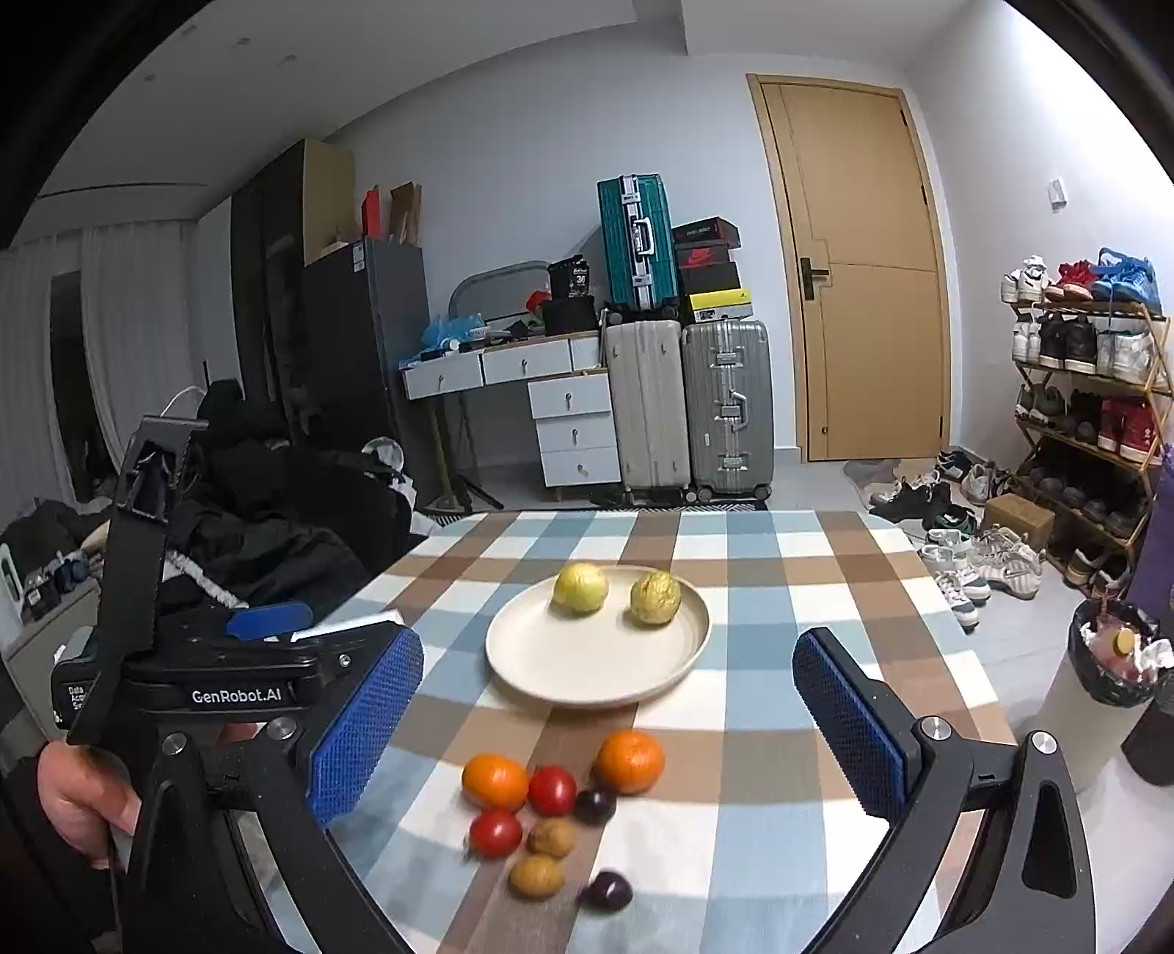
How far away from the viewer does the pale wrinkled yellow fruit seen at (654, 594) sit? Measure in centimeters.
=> I'd estimate 39.5 centimeters.
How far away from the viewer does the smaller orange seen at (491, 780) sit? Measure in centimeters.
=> I'd estimate 22.5 centimeters.
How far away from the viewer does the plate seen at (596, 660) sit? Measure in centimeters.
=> I'd estimate 37.3 centimeters.
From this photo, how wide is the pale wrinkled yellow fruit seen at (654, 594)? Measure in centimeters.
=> roughly 4.6 centimeters
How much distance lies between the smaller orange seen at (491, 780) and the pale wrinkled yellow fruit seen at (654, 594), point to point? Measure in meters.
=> It comes to 0.219 meters.
